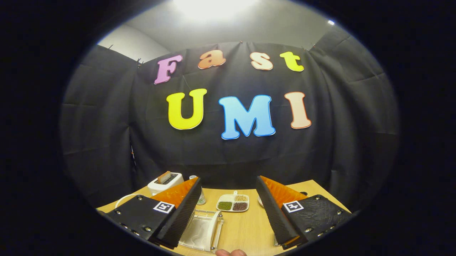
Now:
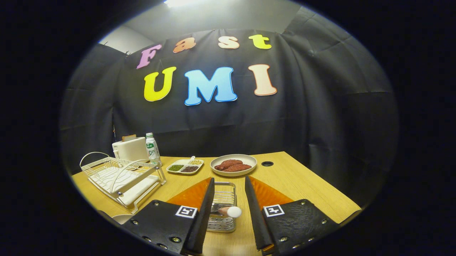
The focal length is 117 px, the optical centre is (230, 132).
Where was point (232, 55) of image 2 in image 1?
[267, 79]
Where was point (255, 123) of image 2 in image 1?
[290, 156]
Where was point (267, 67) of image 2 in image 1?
[302, 95]
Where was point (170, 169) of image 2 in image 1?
[221, 208]
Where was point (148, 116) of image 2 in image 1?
[176, 146]
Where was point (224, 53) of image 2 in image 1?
[259, 75]
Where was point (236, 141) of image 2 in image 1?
[272, 173]
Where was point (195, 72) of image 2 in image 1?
[230, 99]
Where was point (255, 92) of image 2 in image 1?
[292, 125]
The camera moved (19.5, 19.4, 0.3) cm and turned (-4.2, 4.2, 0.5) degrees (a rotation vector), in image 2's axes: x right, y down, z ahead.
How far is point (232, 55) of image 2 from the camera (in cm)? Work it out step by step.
Match in image 1: (267, 79)
Lens distortion: too large to triangulate
Estimated depth ≈ 70.7 cm
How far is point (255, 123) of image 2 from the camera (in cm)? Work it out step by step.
Match in image 1: (290, 156)
Lens distortion: too large to triangulate
Estimated depth ≈ 74.9 cm
